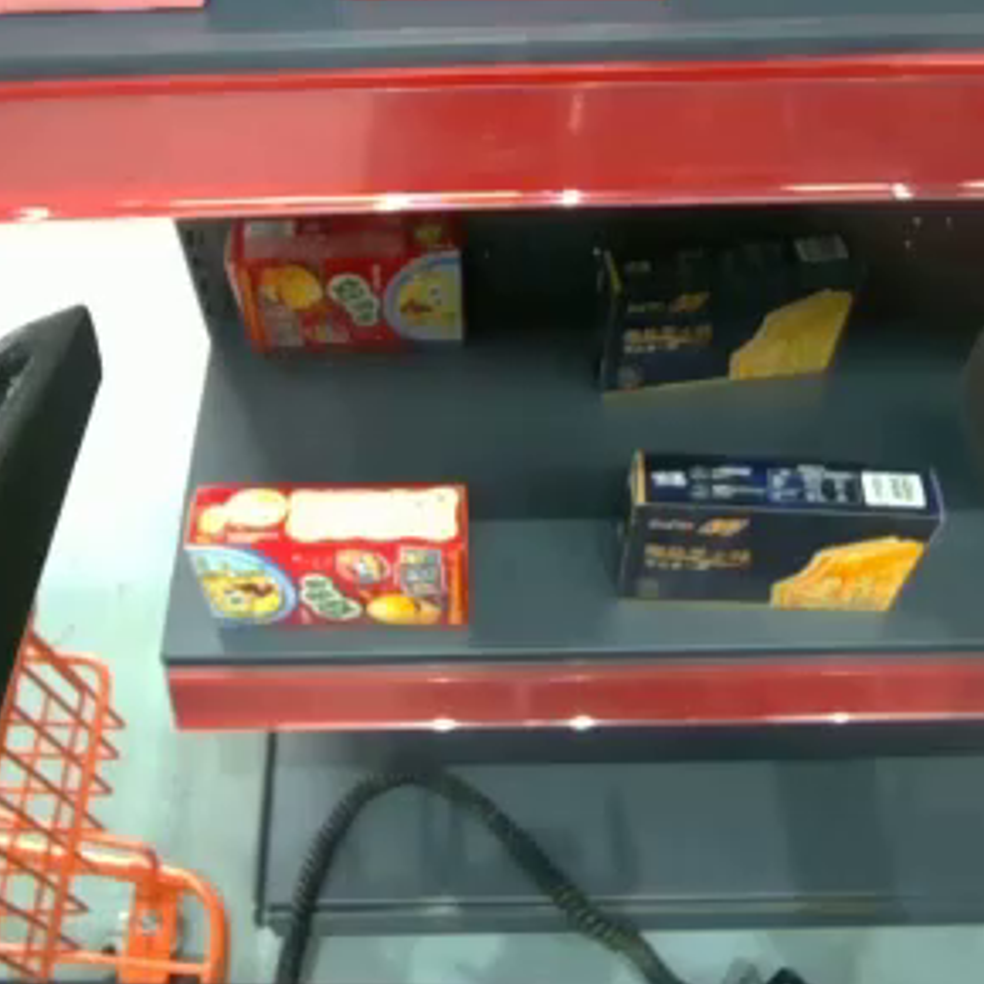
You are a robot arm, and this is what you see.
Which half of the photo would you search to find the red wafer box located at (317, 558), right or left? Left
Which side of centre would the red wafer box located at (317, 558) appear on in a copy of this photo wrongly mirrored left-to-right twice, right or left? Left
